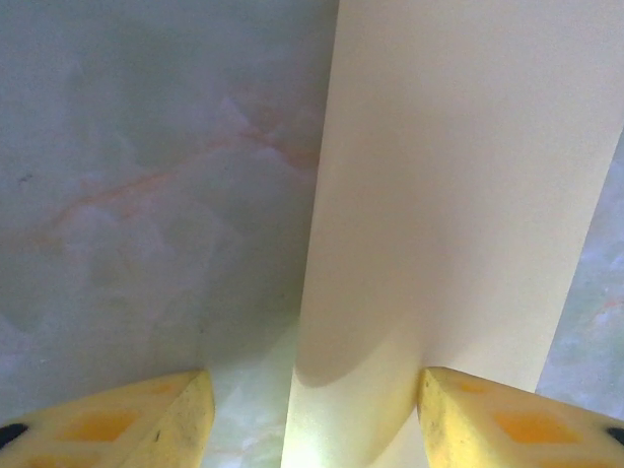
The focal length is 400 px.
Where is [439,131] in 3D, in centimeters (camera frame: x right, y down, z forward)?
(2.9, -2.3, 8.9)

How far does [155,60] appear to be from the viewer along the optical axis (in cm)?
6.9

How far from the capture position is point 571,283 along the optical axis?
0.123 m

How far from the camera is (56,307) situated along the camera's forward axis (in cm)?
7.6

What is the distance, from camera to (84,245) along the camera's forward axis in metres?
0.074

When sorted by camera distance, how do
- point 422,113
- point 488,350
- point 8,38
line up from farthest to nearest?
1. point 488,350
2. point 422,113
3. point 8,38

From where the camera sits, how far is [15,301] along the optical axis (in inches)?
2.88

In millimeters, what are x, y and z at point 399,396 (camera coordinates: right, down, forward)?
(23, 44, 107)

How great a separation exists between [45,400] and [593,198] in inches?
5.77

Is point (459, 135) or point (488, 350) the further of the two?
point (488, 350)

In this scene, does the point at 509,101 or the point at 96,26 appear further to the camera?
the point at 509,101

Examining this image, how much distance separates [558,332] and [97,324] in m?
0.132

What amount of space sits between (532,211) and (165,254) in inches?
3.65

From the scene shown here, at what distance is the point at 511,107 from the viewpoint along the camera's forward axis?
0.310ft

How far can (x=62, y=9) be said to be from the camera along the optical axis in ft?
0.207

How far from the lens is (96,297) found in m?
0.078

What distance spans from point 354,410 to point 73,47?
99 millimetres

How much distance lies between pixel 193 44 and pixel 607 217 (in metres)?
0.123

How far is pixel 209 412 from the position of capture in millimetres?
95

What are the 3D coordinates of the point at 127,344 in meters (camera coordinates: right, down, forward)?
(-0.039, 0.023, 0.083)

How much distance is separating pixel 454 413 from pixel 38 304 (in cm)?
8.1

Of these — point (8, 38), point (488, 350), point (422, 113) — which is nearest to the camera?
point (8, 38)
